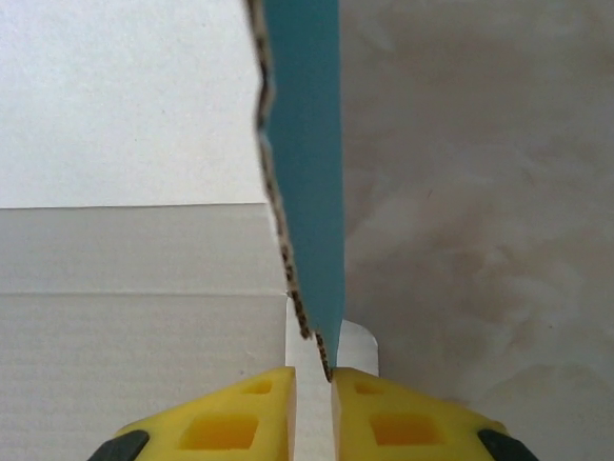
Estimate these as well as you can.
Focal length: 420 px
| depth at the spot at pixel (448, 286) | 116 millimetres |
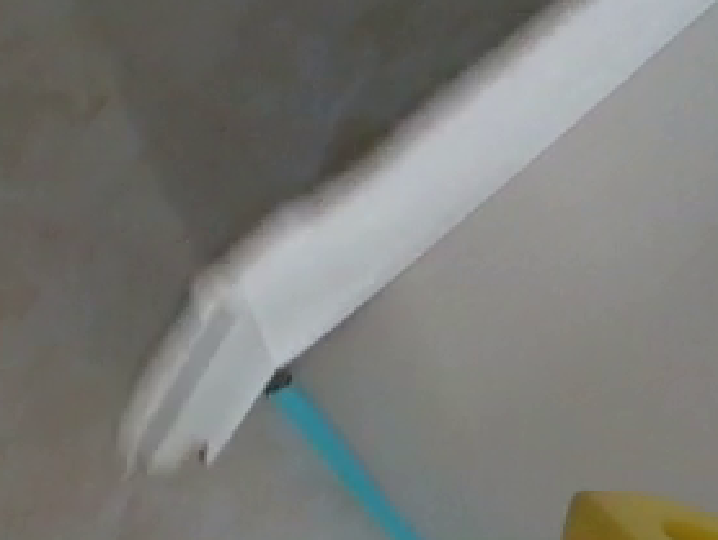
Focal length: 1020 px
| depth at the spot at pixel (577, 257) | 295 millimetres |
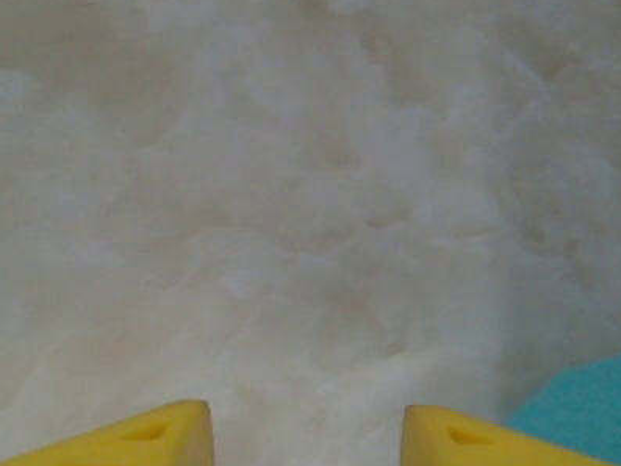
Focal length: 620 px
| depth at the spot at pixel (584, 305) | 260 millimetres |
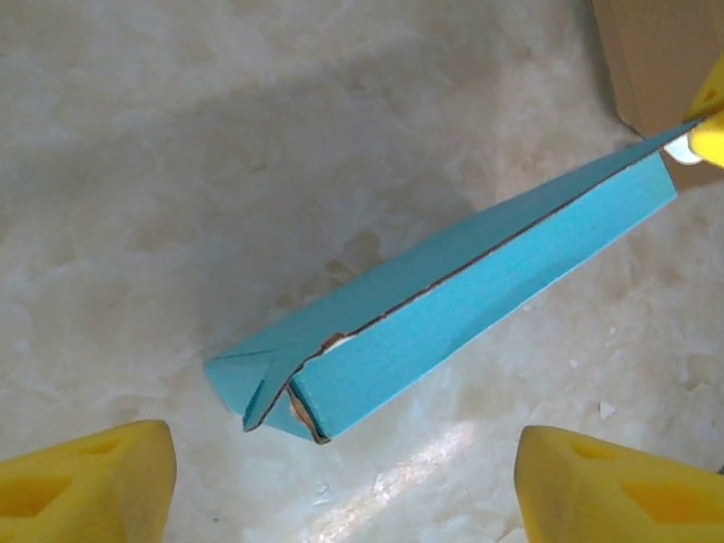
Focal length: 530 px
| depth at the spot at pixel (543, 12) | 411 millimetres |
